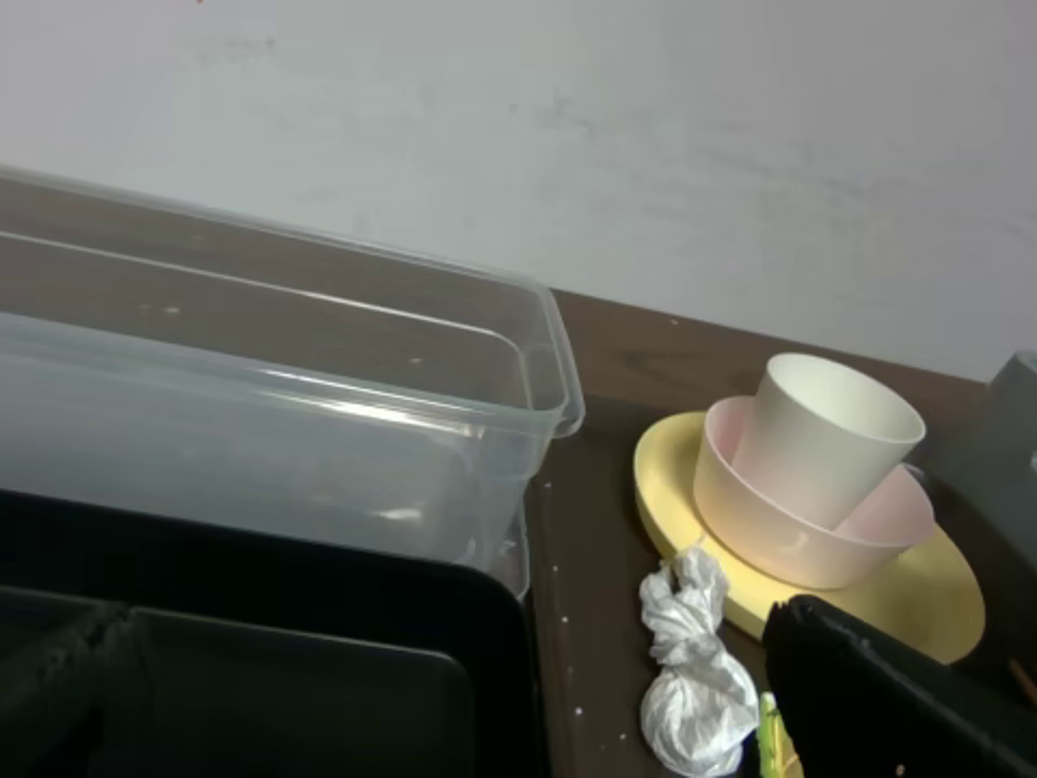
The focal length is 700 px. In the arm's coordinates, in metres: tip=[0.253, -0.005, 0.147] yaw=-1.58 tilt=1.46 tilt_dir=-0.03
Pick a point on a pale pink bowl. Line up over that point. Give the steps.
Pale pink bowl: pixel (817, 558)
Where the gripper would land: below the picture
Error right in the picture ≈ 0.209 m
Error up in the picture ≈ 0.179 m
Picture right, in the arm's axes = (cos(yaw), sin(yaw)) = (cos(-1.58), sin(-1.58)) = (-0.009, -1.000)
Picture up, in the arm's axes = (-sin(yaw), cos(yaw)) = (1.000, -0.009)
Move = error right * picture right + error up * picture up = 0.209 * (-0.009, -1.000) + 0.179 * (1.000, -0.009) = (0.177, -0.211) m
Goal = tip + move = (0.253, -0.005) + (0.177, -0.211) = (0.430, -0.216) m
Length of the move = sqrt(0.177^2 + (-0.211)^2) = 0.275 m
Lined up to begin with (within 0.02 m)? 0.275 >= 0.02, so no
